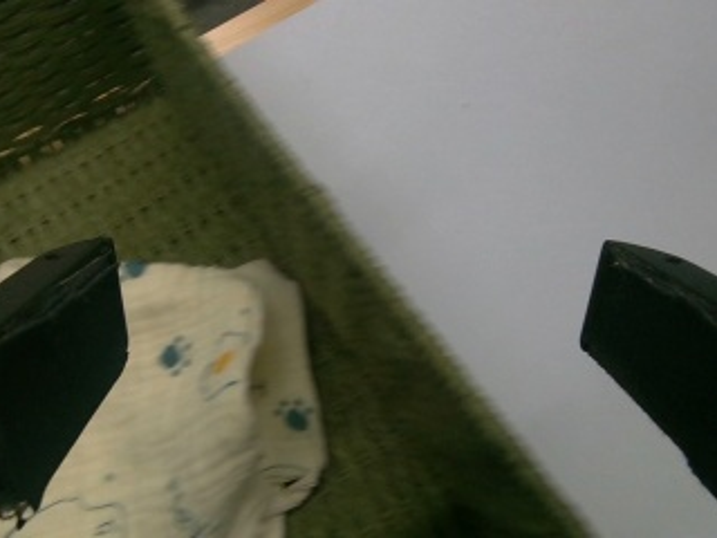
<question>Which is closest to the camera between pixel (709, 317) and pixel (278, 496)? Tell me briefly.</question>
<answer>pixel (709, 317)</answer>
<question>Which would the camera see as farther away: pixel (95, 353) or pixel (61, 191)? Answer in a sentence.</question>
<answer>It's pixel (61, 191).</answer>
<question>Estimate how far from the lens the cloth @ (207, 391) is. (in inches) Answer in a sentence.</question>
<answer>I'd estimate 7.4 in.</answer>
